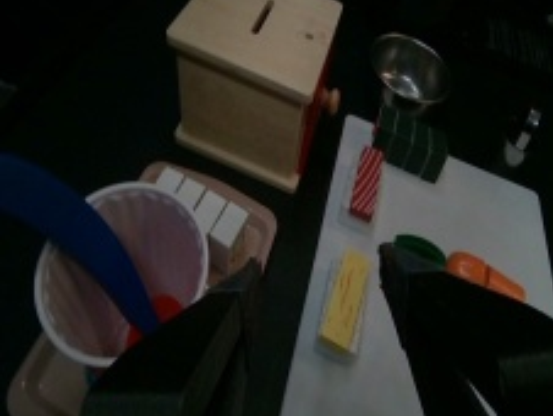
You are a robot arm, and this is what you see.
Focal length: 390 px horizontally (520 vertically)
Does the yellow block measure wider than 2 inches across?
Answer: no
how far away is the wooden box from the camera in this shot
Use inches. Roughly is fine.
Answer: 15 inches
